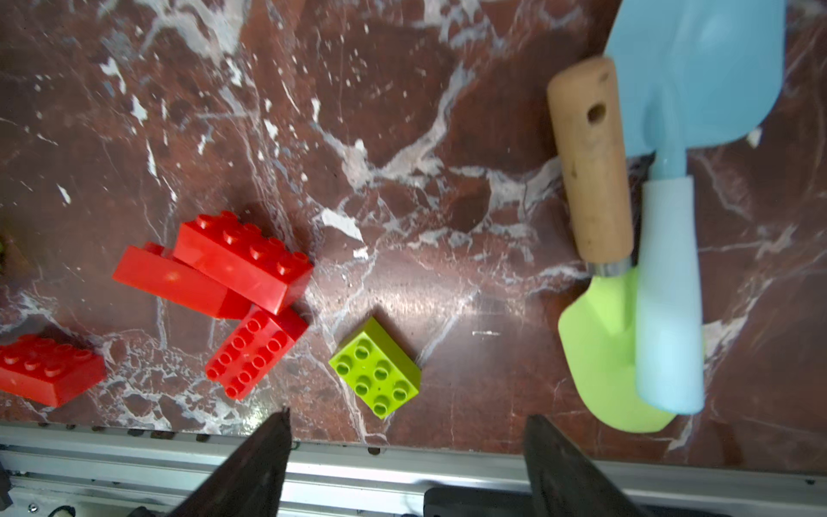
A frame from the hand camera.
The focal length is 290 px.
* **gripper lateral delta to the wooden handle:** right 8.0 cm
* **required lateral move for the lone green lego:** left
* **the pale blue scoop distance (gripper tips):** 17.6 cm
